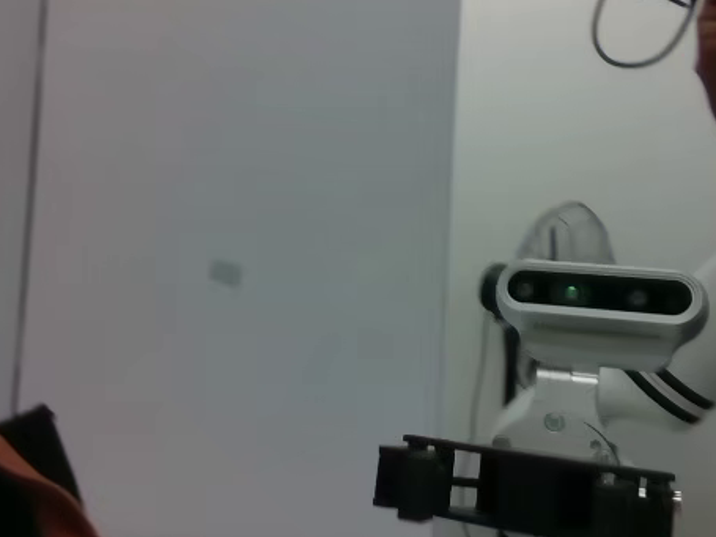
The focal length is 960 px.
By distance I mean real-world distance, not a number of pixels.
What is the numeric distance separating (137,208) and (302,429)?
10.17 inches

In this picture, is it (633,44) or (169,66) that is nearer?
(169,66)

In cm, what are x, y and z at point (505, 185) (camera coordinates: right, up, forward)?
(37.8, 21.4, 245.4)

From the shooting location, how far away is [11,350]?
923mm

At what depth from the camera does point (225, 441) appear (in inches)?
35.01

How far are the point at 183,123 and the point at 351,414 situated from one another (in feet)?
1.023

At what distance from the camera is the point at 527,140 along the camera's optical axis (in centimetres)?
244.0

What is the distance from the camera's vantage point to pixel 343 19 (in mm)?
866

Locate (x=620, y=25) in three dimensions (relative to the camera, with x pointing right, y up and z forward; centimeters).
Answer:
(65.1, 60.2, 239.6)

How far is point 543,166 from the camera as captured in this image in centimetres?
243.6

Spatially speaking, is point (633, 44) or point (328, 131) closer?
point (328, 131)

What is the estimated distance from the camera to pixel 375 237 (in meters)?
0.863

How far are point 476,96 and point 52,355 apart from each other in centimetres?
173.2

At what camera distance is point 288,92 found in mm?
874

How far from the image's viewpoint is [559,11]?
2420mm

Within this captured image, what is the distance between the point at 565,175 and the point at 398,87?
5.393 feet

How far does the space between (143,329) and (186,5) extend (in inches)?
12.04

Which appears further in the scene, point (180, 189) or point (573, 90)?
point (573, 90)

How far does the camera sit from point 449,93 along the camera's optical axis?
85.3cm

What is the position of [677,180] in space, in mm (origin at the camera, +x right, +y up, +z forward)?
(785, 217, 2378)

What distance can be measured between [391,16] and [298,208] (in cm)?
19.1
